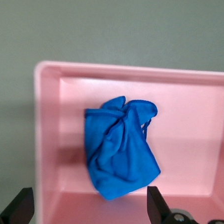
For a 0.2 m opening, is the rag located at (119, 149) narrow enough? Reply YES or NO.
YES
Longest side of the rag located at (119, 149) — how long, in m? Just the number.
0.172
